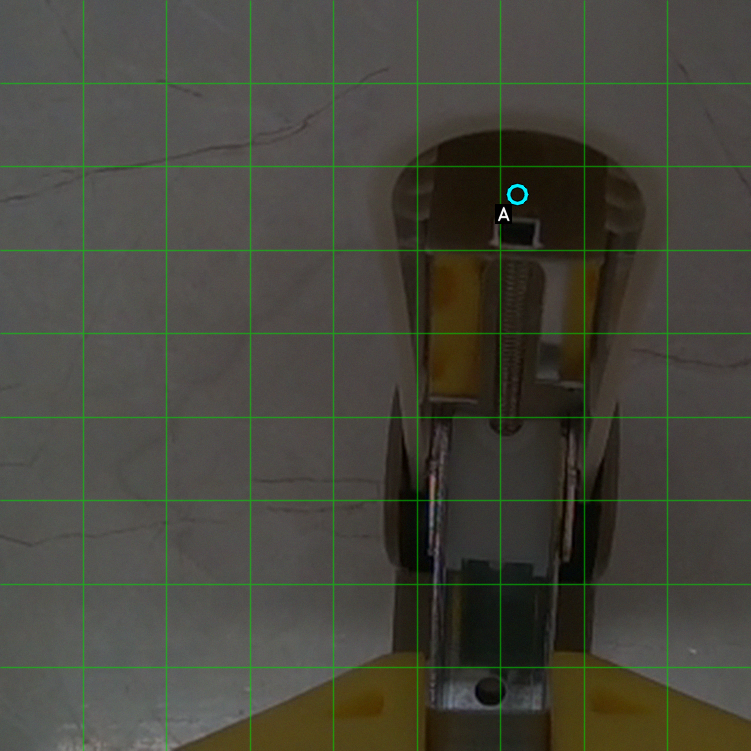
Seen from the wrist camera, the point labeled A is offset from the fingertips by 0.002 m right.
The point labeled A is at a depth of 0.067 m.
